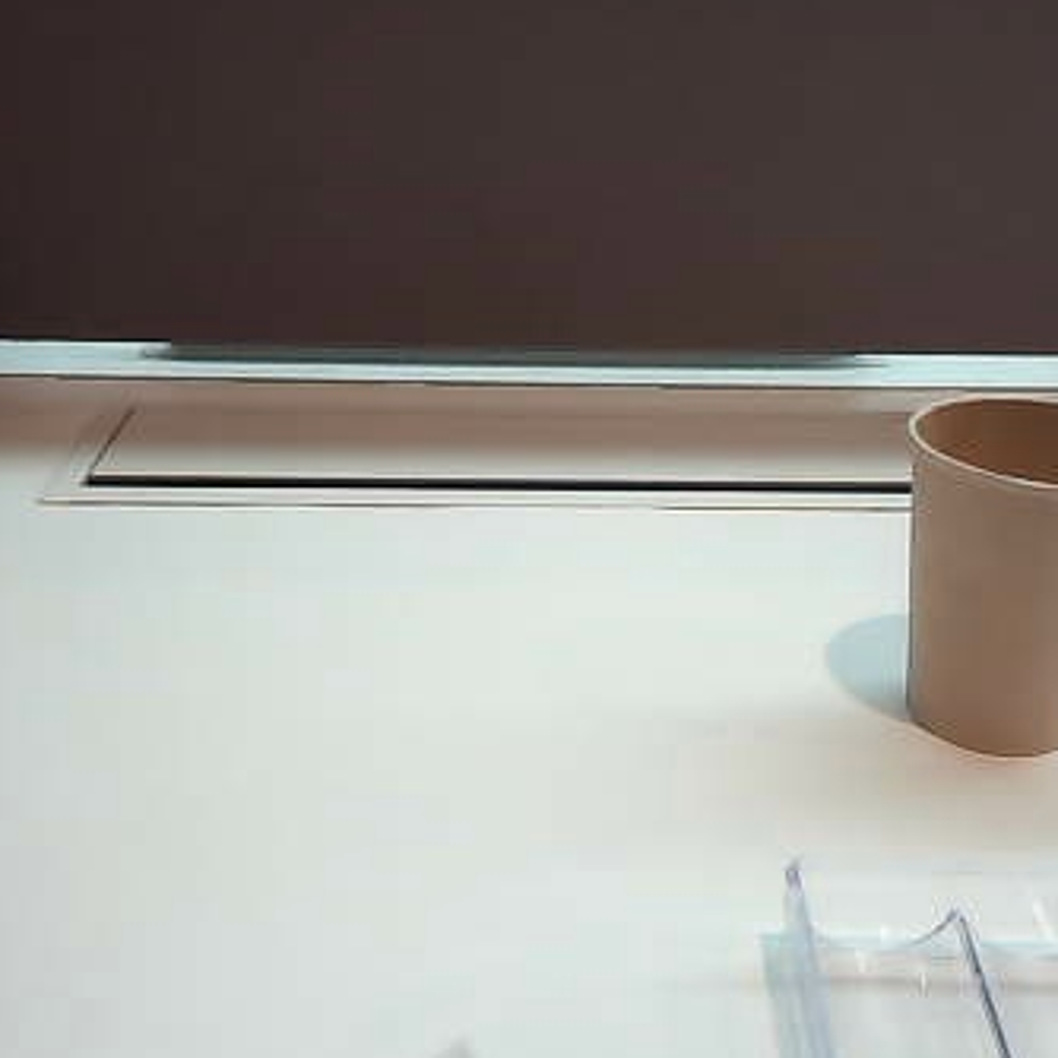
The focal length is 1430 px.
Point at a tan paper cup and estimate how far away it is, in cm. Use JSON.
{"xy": [1037, 489], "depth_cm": 39.3}
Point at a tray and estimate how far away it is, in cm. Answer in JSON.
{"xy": [989, 1034], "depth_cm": 32.6}
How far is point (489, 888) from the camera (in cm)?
36.8
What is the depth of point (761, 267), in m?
0.697
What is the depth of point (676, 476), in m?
0.626
